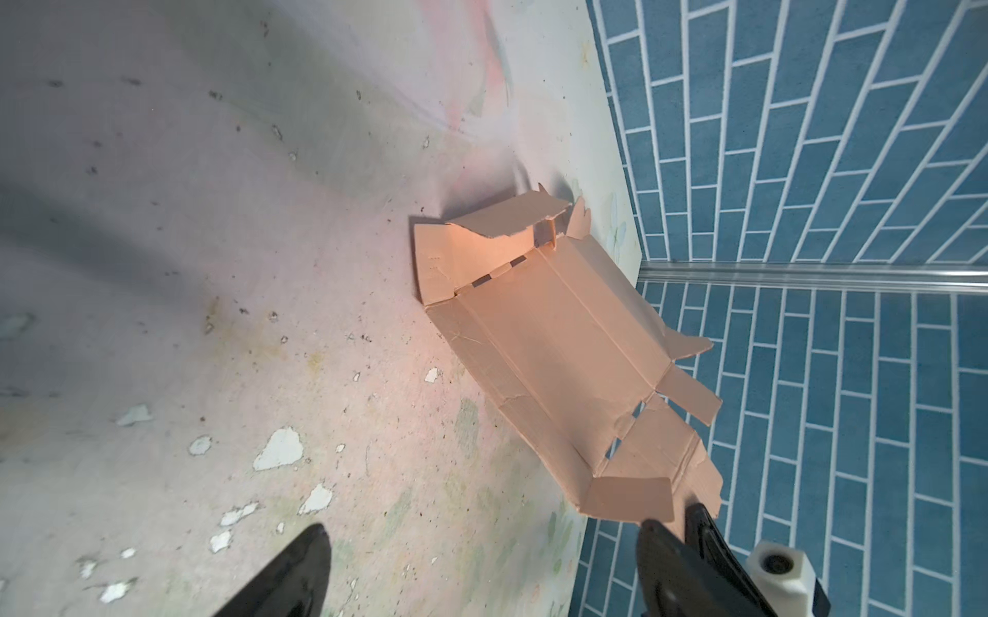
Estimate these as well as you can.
Prompt: distance gripper fingertips→the paper box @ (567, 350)?
(A) 186 millimetres (B) 353 millimetres
Response: (A)

